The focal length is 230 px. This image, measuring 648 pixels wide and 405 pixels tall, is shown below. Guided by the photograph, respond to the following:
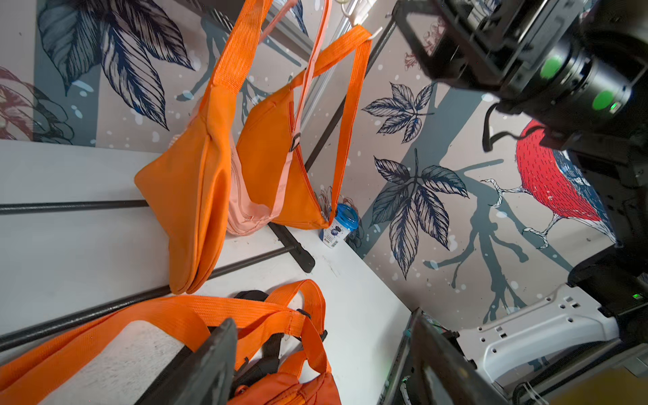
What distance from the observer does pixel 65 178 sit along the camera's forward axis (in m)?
0.40

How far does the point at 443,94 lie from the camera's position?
61.5cm

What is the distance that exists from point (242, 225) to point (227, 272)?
0.307ft

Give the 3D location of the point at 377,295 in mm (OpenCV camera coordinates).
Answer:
(155, 256, 640)

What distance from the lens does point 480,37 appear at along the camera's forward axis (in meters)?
0.15

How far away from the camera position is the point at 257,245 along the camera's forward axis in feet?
1.74

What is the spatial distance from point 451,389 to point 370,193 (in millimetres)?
711

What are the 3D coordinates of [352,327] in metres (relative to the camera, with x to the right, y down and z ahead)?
(0.066, 0.266, 0.501)

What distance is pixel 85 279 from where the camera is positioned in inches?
11.97

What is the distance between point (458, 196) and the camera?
618mm

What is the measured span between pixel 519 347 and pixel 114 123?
0.87m

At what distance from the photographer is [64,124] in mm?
459

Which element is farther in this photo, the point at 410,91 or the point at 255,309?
the point at 410,91

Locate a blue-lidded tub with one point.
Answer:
(338, 224)

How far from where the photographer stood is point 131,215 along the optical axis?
0.41 metres

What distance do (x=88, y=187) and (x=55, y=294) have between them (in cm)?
20.6

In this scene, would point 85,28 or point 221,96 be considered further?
point 85,28

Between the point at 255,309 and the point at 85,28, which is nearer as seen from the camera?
the point at 255,309
